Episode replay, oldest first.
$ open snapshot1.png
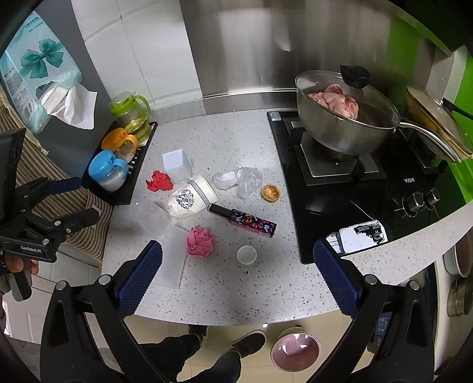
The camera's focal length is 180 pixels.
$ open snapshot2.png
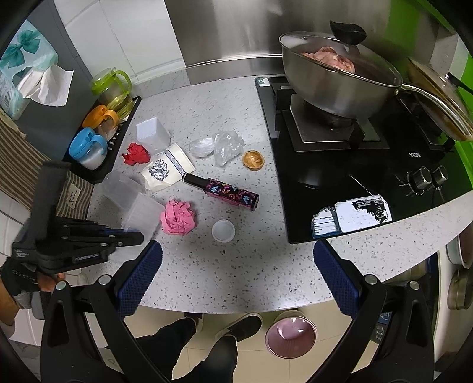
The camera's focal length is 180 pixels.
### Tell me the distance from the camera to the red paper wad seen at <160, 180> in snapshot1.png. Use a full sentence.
The distance from the camera to the red paper wad seen at <160, 180> in snapshot1.png is 0.359 m.

